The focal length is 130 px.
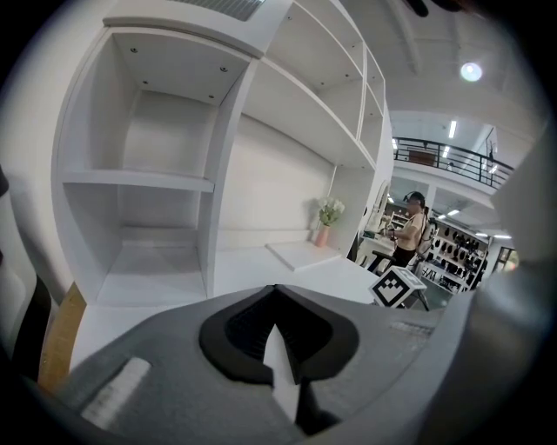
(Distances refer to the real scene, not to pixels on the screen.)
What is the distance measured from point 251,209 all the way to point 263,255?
19.4 centimetres

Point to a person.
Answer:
(409, 239)

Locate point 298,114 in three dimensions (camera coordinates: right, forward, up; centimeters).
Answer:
(6.3, 31.7, 30.9)

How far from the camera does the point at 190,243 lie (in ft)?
1.326

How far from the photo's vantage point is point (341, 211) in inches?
24.61

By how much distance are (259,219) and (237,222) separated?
0.336 feet

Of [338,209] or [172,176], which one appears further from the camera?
[338,209]

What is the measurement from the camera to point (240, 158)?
432mm

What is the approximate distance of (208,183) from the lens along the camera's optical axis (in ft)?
0.620

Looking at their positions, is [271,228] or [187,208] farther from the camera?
[271,228]

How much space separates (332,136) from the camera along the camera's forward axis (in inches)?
15.42

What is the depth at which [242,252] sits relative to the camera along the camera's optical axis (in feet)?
1.659

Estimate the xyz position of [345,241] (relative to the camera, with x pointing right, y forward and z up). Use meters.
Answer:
(0.396, 0.690, -0.117)

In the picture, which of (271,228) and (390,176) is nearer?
(271,228)

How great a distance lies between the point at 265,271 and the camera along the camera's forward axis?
423 mm

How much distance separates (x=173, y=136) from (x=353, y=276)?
83.8cm

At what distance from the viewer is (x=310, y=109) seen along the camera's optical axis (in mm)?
281

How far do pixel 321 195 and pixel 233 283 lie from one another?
0.666 m
